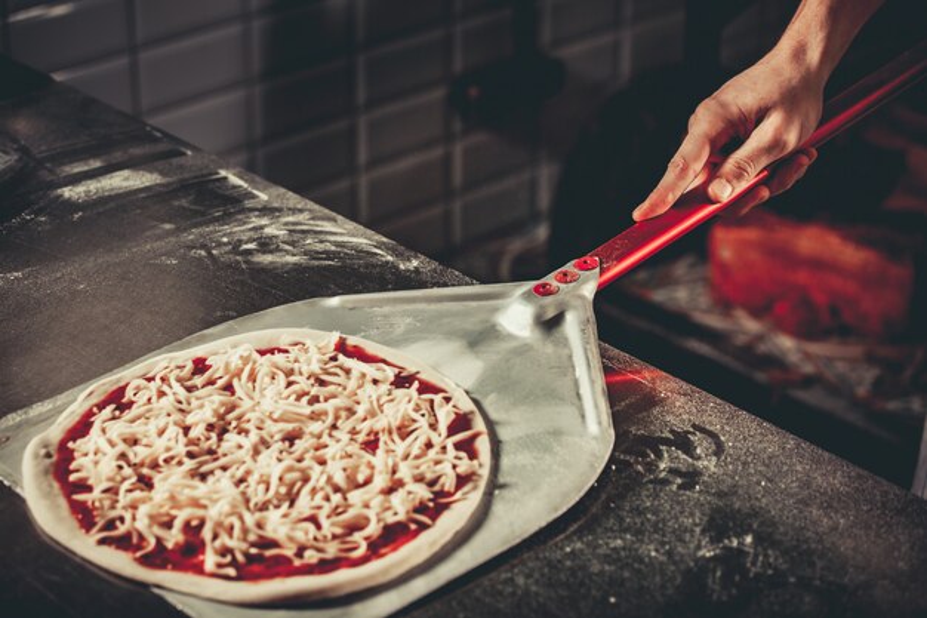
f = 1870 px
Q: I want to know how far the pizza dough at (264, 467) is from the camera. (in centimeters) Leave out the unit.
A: 119.6
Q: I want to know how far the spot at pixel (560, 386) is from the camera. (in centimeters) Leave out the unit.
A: 129.3
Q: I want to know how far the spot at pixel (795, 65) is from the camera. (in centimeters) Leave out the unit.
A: 158.4
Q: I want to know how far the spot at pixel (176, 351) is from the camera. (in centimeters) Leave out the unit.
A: 133.2
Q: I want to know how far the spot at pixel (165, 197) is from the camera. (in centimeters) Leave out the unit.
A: 156.0
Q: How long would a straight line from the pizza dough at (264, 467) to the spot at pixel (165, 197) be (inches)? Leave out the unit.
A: 16.9
